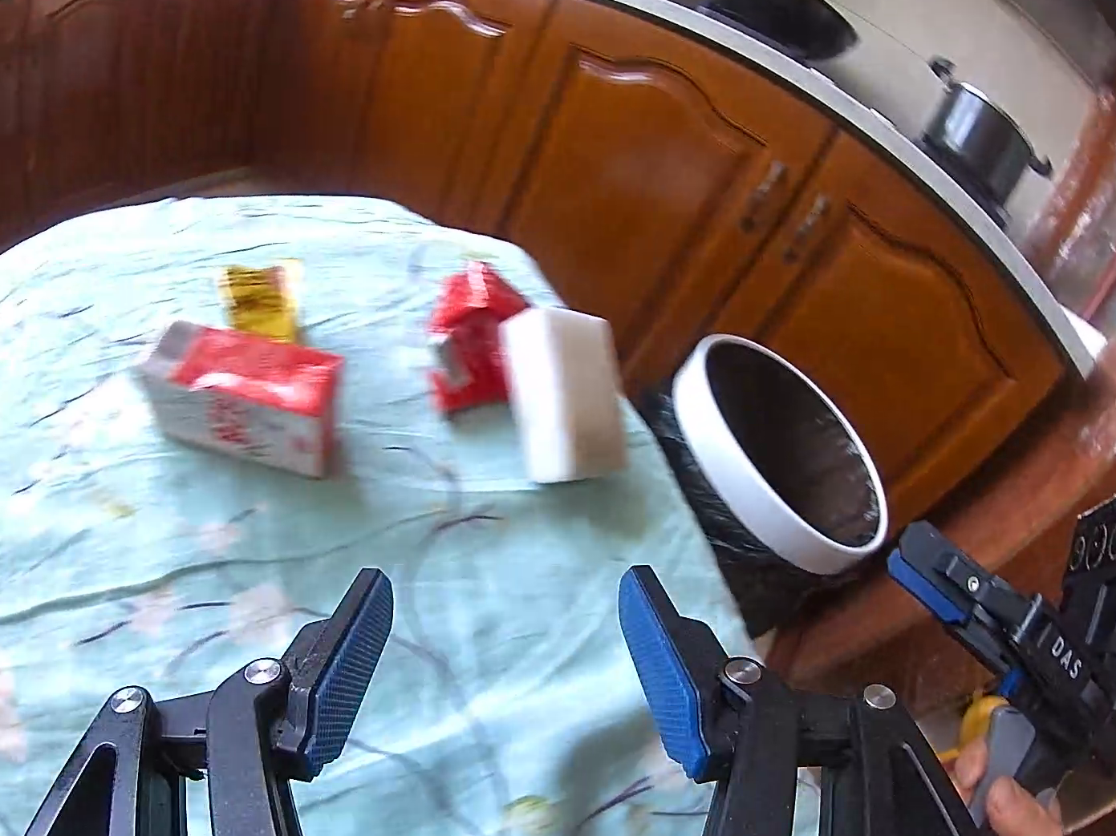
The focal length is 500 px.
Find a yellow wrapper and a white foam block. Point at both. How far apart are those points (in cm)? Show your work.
Yellow wrapper: pixel (259, 298), depth ≈ 20.2 cm
White foam block: pixel (562, 366), depth ≈ 21.8 cm
Offset in the image plane ≈ 14.3 cm
Depth offset = 21.8 - 20.2 = 1.6 cm
Total distance = sqrt(offset in the image plane^2 + depth offset^2) = sqrt(14.3^2 + 1.6^2) = 14.4 cm
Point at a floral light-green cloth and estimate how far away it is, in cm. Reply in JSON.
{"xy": [505, 812], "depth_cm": 13.7}
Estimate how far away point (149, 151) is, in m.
0.907
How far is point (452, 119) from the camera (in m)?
0.753
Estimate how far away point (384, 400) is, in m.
0.244
